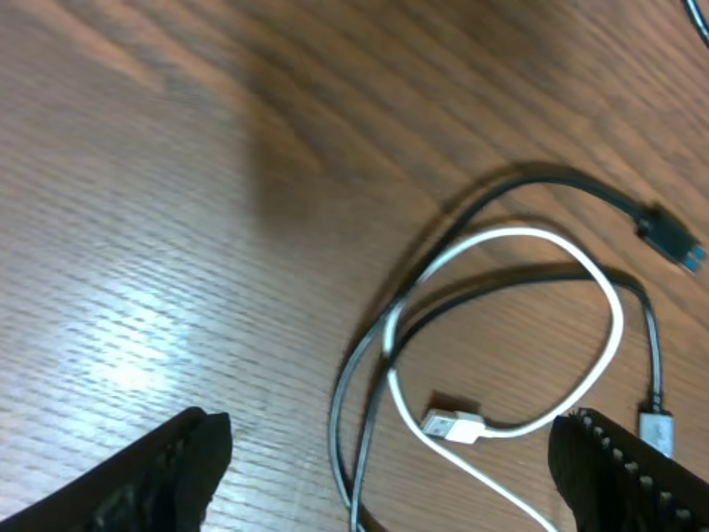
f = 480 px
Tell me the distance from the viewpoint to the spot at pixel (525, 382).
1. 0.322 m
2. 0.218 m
2
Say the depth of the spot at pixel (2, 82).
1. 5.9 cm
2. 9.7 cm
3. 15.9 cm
3
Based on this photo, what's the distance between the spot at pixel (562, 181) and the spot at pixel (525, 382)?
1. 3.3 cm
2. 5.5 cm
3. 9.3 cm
3
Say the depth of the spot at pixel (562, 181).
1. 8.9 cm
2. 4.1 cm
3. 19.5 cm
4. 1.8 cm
3
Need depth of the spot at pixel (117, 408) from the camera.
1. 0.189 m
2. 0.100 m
1
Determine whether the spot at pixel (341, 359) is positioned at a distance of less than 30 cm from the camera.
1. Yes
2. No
1
